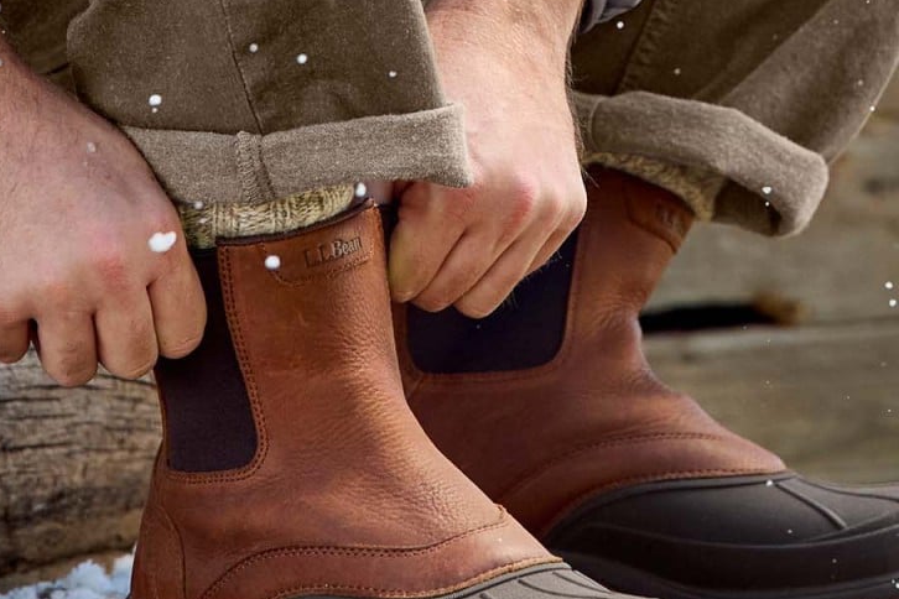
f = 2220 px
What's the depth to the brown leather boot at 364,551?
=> 108.1 cm
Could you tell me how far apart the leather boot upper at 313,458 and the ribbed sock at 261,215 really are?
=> 12.6 cm
